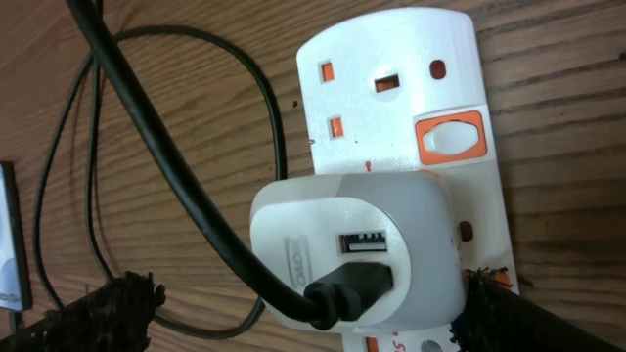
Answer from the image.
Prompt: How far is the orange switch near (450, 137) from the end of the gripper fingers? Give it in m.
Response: 0.067 metres

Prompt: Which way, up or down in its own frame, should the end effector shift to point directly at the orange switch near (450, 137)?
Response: up

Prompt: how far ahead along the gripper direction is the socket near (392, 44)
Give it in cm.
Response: 4.8 centimetres

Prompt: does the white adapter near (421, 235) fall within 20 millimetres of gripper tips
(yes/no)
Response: no

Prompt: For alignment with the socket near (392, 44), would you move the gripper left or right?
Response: right

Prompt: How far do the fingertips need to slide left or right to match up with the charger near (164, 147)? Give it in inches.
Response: left by 1.0 inches

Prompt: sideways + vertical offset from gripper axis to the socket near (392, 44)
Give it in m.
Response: right by 0.029 metres, up by 0.067 metres

